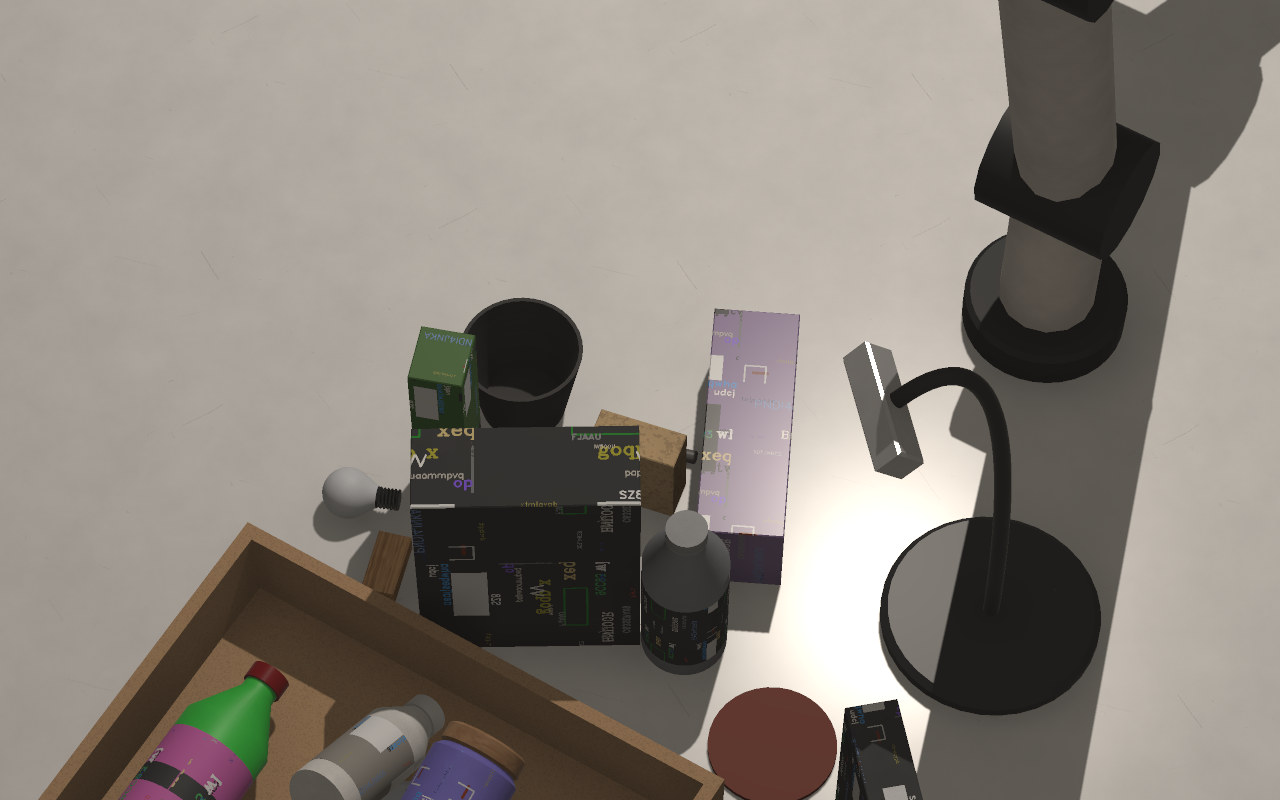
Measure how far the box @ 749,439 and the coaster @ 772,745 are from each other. 0.23 meters.
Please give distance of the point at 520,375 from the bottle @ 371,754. 0.38 meters.
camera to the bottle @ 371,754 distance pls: 2.70 meters.
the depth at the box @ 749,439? 2.85 meters.
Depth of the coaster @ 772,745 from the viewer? 2.79 meters.
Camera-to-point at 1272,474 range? 2.92 meters.
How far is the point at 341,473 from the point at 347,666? 0.15 meters.
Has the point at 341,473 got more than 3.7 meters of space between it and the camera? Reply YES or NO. NO.
